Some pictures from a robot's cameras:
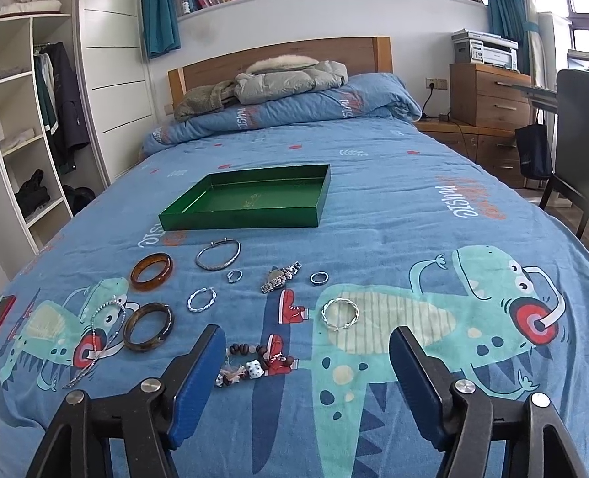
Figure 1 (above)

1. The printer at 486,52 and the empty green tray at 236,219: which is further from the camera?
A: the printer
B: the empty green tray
A
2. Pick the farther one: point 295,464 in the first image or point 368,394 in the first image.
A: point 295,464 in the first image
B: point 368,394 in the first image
B
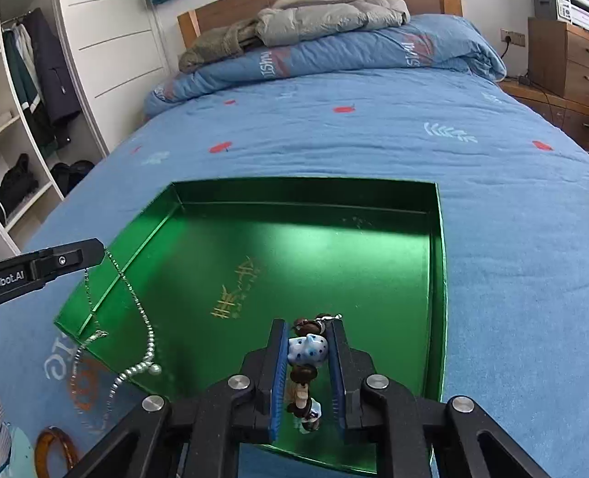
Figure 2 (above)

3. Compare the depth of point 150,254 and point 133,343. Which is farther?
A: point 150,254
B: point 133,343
A
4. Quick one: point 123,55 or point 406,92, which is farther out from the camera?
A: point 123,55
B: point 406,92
A
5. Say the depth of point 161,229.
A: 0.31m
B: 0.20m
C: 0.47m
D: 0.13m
A
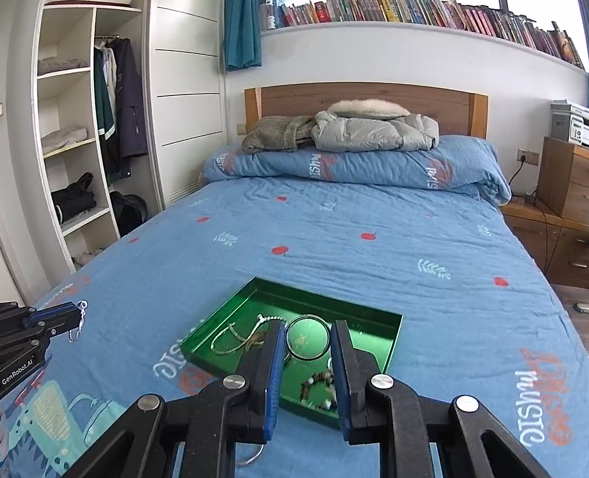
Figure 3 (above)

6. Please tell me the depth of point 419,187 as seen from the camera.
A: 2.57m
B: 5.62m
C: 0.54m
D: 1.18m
D
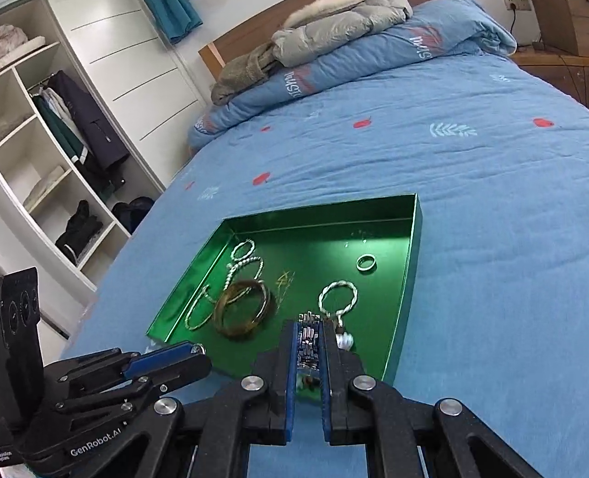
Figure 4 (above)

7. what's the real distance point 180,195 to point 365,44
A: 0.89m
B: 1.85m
A
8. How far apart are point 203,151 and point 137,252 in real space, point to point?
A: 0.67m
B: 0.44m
A
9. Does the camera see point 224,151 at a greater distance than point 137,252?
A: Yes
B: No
A
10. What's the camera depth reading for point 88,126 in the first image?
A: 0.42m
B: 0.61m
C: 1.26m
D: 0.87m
C
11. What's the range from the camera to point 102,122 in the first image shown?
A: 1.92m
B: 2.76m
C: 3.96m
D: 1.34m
D
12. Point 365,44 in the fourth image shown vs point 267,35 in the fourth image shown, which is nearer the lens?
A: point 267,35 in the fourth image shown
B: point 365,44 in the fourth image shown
B
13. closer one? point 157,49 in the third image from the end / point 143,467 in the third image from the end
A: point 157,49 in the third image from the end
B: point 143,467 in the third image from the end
B
